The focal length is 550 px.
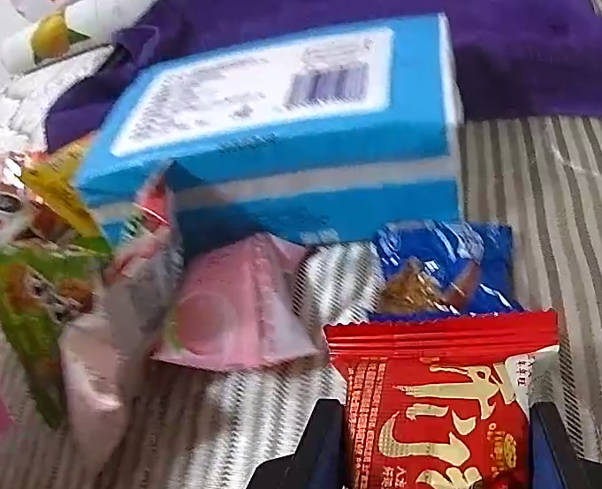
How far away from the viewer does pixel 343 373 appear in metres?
0.118

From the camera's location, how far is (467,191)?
22.6 cm

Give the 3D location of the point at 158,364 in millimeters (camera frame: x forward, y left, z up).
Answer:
(208, 58, -46)

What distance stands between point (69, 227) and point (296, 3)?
0.273m

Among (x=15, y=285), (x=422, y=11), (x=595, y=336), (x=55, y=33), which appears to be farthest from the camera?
(x=55, y=33)

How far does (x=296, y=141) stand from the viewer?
0.188 metres

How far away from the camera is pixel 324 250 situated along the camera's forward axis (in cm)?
22.1

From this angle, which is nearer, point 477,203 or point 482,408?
point 482,408

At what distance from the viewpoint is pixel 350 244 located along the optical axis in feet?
0.723

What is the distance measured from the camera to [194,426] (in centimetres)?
18.4

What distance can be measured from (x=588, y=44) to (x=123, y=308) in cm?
23.2

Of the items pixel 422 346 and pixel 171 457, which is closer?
pixel 422 346

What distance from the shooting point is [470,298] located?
16.6 cm

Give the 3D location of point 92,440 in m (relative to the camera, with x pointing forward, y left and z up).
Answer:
(0.171, 0.076, -0.065)

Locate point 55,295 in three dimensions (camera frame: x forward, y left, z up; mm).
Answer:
(189, 94, -17)

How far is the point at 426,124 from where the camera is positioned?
173 millimetres

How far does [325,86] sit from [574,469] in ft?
0.522

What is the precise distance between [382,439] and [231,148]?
0.416 feet

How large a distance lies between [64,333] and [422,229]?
13.4cm

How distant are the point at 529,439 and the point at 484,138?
0.182 meters

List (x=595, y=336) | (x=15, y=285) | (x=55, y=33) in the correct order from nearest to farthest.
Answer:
(x=595, y=336), (x=15, y=285), (x=55, y=33)

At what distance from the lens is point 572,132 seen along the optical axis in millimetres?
234

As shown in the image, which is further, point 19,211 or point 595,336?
point 19,211
